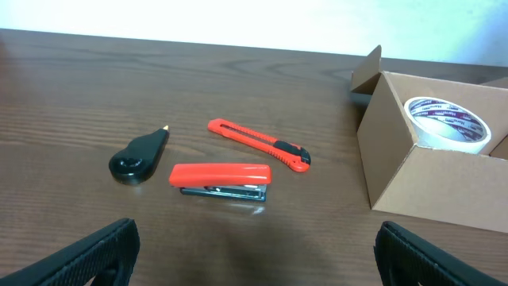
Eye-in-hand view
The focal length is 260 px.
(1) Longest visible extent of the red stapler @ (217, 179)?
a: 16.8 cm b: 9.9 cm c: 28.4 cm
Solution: b
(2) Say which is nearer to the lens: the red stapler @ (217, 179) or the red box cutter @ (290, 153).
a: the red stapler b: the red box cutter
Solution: a
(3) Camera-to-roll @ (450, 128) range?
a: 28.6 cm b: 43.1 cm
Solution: a
